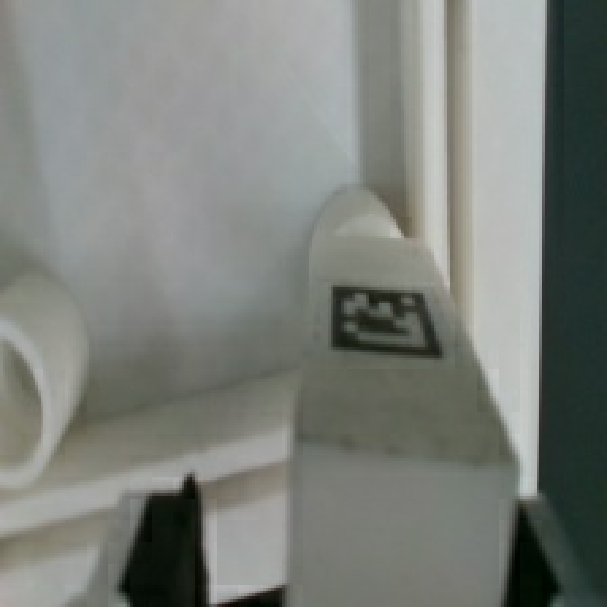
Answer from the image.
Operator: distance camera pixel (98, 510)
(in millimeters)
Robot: Roughly 142mm.
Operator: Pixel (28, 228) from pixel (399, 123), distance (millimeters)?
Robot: roughly 130mm
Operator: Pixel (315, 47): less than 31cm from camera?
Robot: Yep.
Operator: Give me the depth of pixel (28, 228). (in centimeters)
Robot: Somewhere near 15.0cm.
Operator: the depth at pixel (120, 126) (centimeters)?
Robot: Close to 14.4cm.
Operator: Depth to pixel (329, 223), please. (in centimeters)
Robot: Estimated at 14.3cm.
